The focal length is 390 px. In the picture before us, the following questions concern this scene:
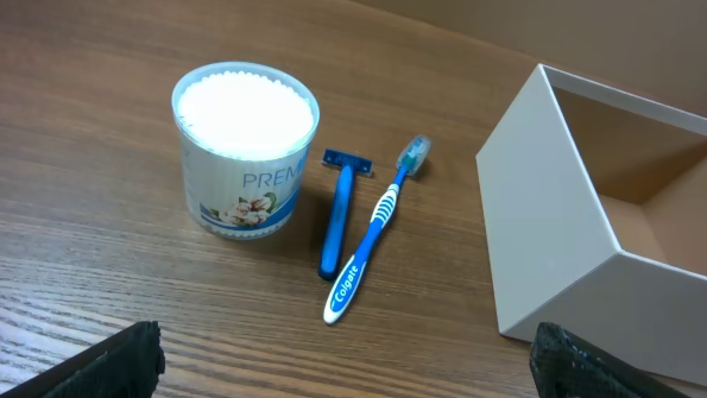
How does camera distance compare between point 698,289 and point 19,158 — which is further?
point 19,158

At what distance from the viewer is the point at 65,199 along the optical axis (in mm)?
235

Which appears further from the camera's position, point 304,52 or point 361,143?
point 304,52

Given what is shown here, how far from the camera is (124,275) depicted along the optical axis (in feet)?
0.701

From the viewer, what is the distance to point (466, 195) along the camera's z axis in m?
0.336

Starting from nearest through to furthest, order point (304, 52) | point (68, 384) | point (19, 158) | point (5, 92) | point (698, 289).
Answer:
point (68, 384), point (698, 289), point (19, 158), point (5, 92), point (304, 52)

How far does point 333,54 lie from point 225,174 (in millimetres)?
286

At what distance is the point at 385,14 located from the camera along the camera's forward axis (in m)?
0.548

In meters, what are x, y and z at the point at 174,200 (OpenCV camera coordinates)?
(-0.120, 0.001, 0.255)

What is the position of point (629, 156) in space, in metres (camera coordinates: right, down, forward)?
(0.251, -0.039, 0.350)

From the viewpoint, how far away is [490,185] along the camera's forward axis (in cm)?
32.7

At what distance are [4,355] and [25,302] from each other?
27 mm

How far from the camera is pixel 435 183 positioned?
0.335 meters

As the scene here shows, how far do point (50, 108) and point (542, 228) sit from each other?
352 millimetres

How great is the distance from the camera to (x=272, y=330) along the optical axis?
0.215 meters

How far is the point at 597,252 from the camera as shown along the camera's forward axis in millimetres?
186

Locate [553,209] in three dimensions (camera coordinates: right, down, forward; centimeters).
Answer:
(11.9, 0.6, 23.1)

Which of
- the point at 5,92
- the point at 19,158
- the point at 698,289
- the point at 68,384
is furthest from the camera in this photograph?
the point at 5,92

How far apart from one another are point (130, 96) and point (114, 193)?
0.343ft

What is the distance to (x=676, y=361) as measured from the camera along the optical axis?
9.55 inches

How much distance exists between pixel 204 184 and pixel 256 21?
0.995 ft

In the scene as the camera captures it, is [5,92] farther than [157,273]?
Yes

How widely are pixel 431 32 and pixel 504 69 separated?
0.113 meters
